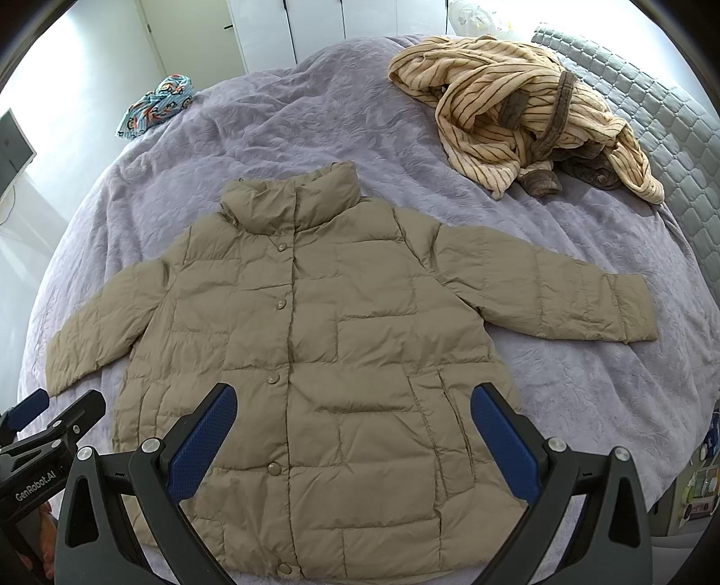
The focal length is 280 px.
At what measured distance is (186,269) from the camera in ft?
1.18

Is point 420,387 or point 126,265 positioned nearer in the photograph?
point 420,387

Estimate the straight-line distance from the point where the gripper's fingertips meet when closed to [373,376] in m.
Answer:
0.17

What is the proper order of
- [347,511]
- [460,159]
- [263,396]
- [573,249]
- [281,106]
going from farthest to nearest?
[281,106]
[460,159]
[573,249]
[263,396]
[347,511]

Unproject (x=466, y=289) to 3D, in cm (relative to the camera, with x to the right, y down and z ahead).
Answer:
(14.8, -2.5, 33.9)

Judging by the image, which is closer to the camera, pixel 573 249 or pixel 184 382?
pixel 184 382

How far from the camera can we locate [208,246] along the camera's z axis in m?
0.38

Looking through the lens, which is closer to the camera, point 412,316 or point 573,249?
point 412,316

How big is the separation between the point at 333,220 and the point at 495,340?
0.944 ft

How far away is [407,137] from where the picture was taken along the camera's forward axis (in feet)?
1.62

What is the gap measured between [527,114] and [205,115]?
81.4 centimetres

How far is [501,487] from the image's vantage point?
223mm

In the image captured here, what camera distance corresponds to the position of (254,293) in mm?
342

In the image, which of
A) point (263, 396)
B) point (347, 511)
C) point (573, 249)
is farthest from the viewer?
point (573, 249)

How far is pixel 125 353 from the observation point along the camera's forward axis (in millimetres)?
332

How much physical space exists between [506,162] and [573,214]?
0.603 feet

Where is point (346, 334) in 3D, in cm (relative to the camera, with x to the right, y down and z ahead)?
(-0.7, 3.1, 32.3)

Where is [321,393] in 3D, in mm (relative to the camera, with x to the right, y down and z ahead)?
(-34, 91, 282)

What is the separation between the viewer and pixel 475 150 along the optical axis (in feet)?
1.50

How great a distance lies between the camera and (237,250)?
381 mm

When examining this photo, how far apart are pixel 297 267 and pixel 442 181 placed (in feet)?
1.04

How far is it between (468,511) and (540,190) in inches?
21.74

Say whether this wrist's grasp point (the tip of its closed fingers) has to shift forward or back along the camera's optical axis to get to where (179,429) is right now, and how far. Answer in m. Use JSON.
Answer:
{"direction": "back", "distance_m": 0.053}

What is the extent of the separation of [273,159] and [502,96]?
49.2 centimetres

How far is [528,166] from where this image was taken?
1.442 feet

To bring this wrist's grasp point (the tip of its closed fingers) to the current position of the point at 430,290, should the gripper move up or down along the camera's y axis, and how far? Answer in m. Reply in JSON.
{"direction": "up", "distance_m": 0.059}

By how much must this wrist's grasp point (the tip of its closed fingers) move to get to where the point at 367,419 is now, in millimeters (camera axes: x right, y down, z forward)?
(14, 77, 137)
